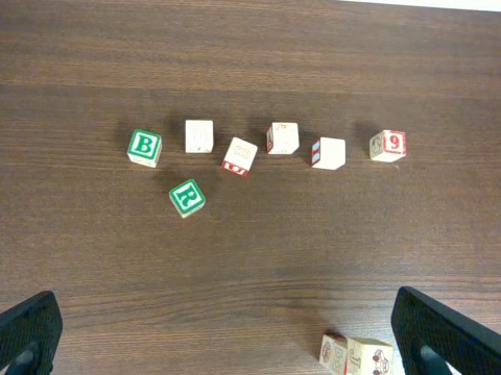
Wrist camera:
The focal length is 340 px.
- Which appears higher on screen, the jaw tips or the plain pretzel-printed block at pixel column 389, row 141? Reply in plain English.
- The plain pretzel-printed block at pixel column 389, row 141 is higher in the photo.
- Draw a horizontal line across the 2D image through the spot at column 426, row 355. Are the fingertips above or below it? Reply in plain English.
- The fingertips appear above the spot at column 426, row 355 in the 2D image.
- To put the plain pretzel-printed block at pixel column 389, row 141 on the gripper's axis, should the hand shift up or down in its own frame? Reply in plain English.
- In the tool frame, pointing straight at the plain pretzel-printed block at pixel column 389, row 141 requires the gripper to move down.
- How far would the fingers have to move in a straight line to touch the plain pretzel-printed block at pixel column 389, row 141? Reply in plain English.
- The Euclidean distance from the gripper fingertips to the plain pretzel-printed block at pixel column 389, row 141 is 0.387 metres.
